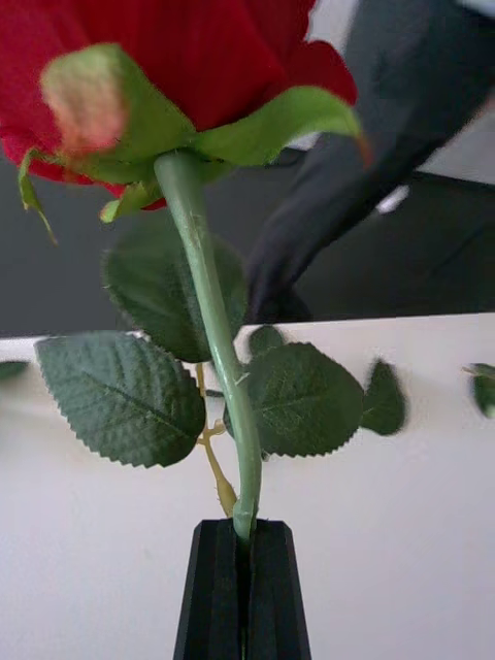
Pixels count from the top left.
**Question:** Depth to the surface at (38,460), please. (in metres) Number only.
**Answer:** 0.312

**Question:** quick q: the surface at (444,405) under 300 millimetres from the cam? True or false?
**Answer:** false

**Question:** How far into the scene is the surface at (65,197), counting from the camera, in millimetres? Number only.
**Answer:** 1452

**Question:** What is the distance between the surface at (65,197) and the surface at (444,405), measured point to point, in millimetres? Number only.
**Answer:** 1431

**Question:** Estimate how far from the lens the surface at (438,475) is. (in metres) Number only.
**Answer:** 0.433

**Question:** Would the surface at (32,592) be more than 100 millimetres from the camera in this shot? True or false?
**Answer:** true

